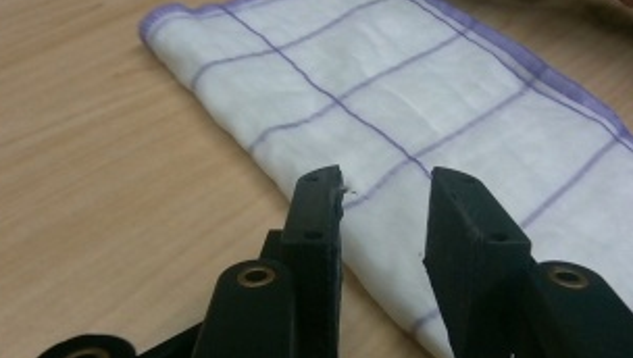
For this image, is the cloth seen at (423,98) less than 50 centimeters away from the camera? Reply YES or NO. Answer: YES
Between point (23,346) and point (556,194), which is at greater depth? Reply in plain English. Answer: Point (556,194) is further.
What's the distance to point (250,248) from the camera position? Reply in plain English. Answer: Its depth is about 16.1 centimeters.
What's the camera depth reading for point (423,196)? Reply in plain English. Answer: It's 17.3 centimeters away.
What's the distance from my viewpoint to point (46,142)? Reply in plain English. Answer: About 19.0 centimeters from the camera.
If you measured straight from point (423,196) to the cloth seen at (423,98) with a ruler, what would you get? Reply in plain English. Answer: Roughly 5.8 centimeters in a straight line.
